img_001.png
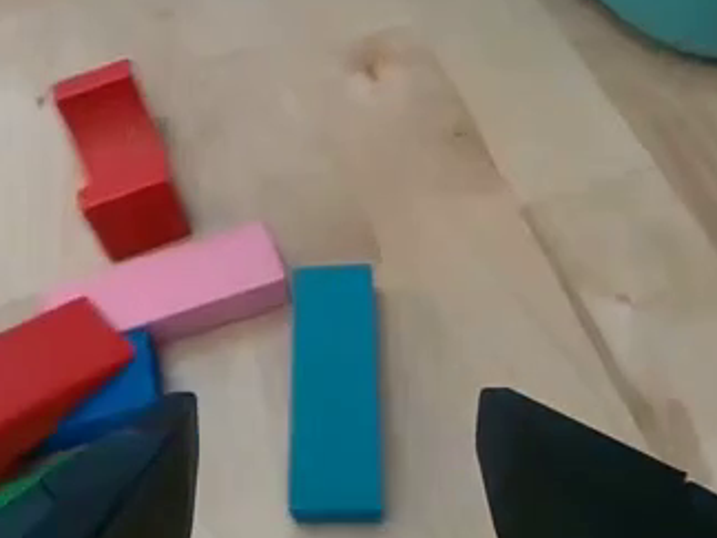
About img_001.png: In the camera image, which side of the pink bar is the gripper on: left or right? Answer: right
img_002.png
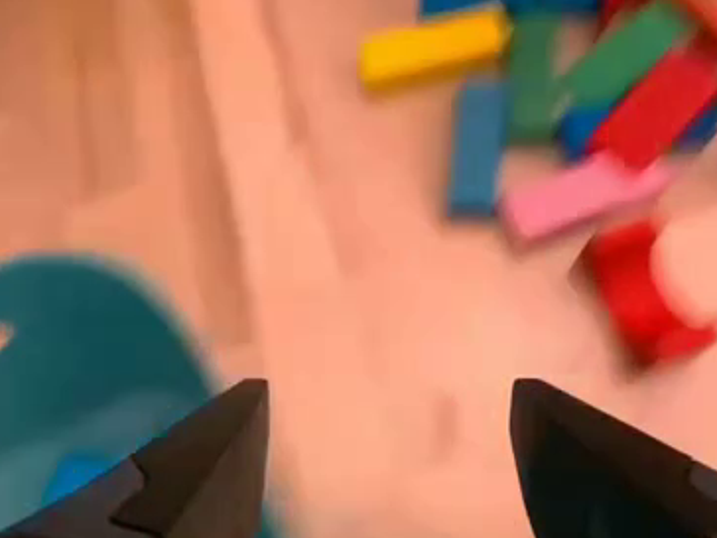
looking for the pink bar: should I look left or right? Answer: right
